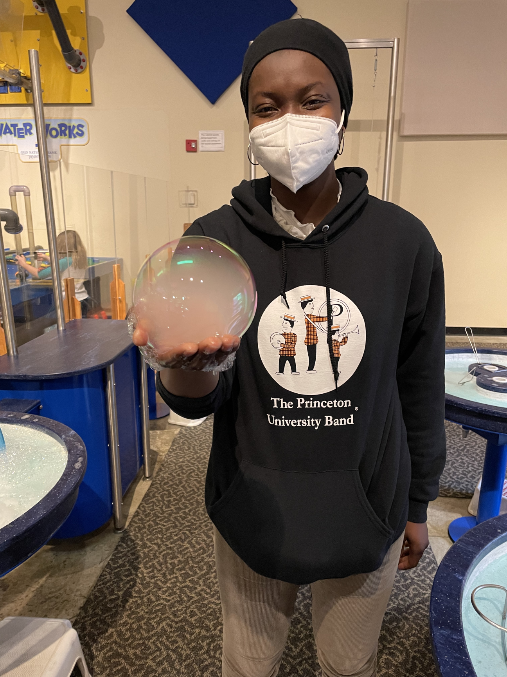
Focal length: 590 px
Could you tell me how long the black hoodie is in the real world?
72.8 centimetres
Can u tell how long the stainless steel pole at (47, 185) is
110.3 centimetres
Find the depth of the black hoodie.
103.9 centimetres
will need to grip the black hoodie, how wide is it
50.4 centimetres
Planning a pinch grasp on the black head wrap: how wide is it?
19.7 centimetres
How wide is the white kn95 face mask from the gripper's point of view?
15.7 centimetres
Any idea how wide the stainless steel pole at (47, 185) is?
3.3 centimetres
